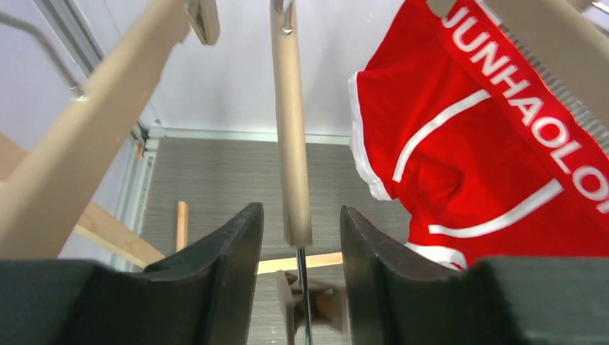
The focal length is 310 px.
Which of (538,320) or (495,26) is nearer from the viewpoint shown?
(538,320)

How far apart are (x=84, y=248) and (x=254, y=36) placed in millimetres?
438

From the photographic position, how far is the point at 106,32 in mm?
462

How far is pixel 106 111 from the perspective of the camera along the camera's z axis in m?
0.119

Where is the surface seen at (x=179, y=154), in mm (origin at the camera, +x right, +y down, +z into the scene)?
(-257, -42, 639)

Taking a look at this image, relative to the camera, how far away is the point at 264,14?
0.447 meters

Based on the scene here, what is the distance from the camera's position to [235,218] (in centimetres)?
11.9

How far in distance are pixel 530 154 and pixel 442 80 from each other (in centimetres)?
8.9

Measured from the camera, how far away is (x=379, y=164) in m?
0.338

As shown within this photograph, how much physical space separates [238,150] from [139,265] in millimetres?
351

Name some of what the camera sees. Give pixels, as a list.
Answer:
- wooden hanger [291,144]

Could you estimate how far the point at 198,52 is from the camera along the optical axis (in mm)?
503

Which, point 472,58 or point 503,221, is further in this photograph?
point 503,221

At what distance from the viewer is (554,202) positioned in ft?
0.771

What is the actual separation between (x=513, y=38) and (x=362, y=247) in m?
0.193

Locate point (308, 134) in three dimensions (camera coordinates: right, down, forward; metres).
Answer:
(0.010, -0.091, 0.700)

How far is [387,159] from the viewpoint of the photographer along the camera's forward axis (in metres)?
0.334

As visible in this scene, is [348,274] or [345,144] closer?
[348,274]
